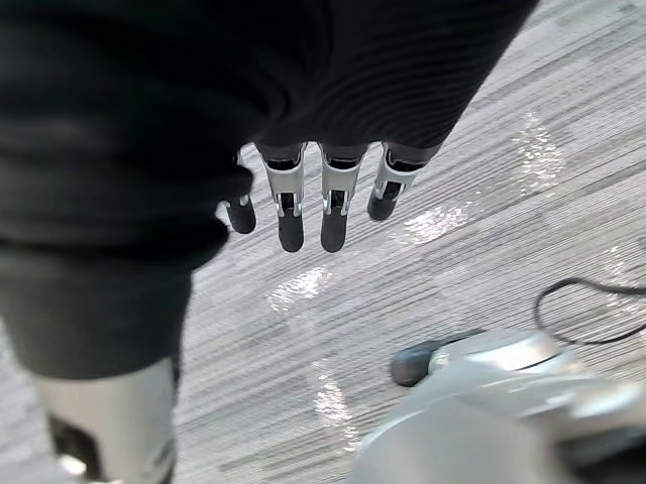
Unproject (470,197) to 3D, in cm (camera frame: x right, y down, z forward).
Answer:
(28.0, -10.2, 54.7)

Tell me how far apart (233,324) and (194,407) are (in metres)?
0.203

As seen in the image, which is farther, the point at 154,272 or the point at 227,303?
the point at 227,303

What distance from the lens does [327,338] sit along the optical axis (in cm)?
58.5

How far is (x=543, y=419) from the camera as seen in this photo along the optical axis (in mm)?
124

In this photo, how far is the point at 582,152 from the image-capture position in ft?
1.656

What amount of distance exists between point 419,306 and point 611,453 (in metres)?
0.454

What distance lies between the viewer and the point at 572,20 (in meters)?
0.540

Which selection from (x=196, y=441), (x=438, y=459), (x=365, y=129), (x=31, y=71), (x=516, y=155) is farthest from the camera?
(x=196, y=441)

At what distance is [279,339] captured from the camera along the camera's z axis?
24.26 inches

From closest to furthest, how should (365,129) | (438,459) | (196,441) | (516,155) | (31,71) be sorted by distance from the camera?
1. (31,71)
2. (365,129)
3. (438,459)
4. (516,155)
5. (196,441)

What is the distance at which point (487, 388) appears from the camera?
158 mm

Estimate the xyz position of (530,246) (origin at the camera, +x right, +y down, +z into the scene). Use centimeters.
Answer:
(35.9, -1.1, 50.6)

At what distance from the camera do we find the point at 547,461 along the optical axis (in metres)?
0.115

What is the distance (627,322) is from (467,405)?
1.598ft

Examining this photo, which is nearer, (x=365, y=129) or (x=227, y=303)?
(x=365, y=129)

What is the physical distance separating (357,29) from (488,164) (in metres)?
0.602

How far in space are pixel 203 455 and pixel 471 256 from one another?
66.8 cm

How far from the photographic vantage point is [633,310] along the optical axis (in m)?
0.453

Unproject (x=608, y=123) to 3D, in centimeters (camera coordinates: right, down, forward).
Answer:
(48.9, -21.7, 49.8)

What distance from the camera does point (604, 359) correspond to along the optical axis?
459 millimetres

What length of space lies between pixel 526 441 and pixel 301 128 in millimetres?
146
